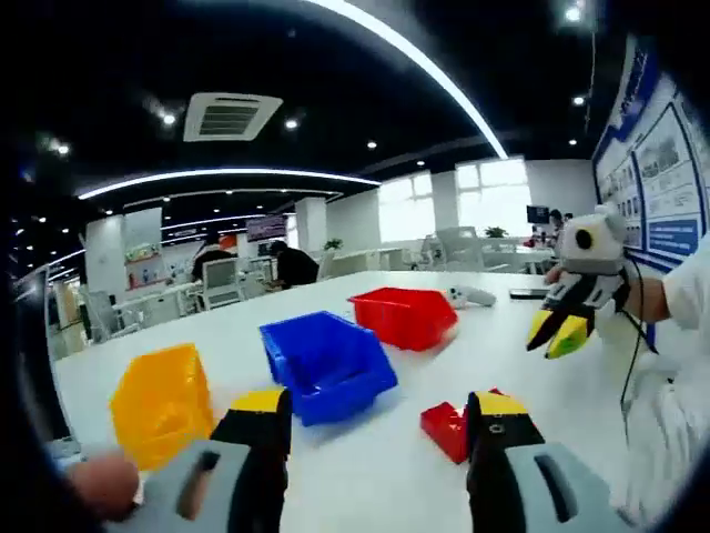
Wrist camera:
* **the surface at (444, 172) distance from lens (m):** 4.38
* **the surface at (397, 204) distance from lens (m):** 5.18
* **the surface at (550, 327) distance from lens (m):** 0.17
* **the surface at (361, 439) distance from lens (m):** 0.19
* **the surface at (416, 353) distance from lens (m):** 0.36
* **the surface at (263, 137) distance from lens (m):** 2.56
